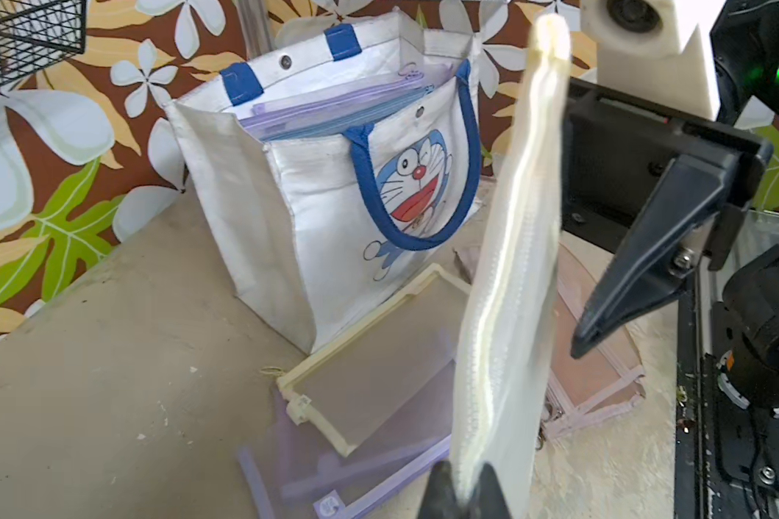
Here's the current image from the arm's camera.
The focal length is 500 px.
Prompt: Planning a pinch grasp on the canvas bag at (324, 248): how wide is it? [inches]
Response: roughly 11.8 in

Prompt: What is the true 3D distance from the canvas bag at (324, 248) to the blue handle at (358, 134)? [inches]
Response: roughly 4.7 in

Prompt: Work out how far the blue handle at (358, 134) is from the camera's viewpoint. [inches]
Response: roughly 16.2 in

